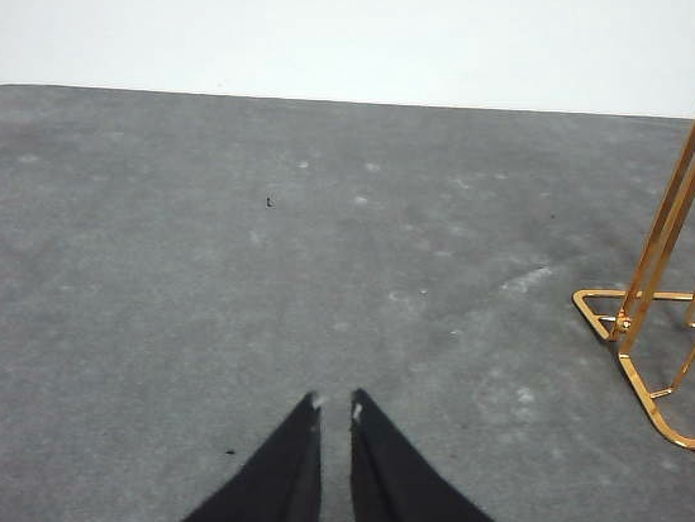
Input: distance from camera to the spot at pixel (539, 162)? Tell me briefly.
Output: About 585 mm.
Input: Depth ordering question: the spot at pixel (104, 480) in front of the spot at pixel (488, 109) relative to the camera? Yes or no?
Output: Yes
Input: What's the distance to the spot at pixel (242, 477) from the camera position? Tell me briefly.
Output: The depth is 86 mm.
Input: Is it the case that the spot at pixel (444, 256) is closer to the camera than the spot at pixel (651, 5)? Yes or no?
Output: Yes
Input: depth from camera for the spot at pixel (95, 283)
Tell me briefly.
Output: Its depth is about 357 mm.
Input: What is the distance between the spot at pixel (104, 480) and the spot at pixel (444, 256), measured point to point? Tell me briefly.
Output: Straight line: 264 mm.
